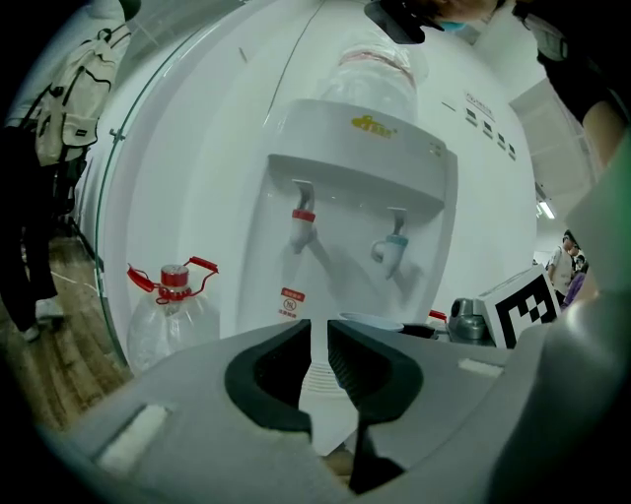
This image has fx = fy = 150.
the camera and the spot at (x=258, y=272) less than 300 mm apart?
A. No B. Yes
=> B.
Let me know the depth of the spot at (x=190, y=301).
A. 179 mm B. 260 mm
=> B.
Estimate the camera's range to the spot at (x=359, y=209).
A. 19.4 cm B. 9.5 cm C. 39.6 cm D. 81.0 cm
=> A.
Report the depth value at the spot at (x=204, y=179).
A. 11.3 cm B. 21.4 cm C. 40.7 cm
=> C.
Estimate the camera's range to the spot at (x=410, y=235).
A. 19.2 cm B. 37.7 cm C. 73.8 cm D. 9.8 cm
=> A.
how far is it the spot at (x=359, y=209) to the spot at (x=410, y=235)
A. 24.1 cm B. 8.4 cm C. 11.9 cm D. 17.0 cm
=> B.
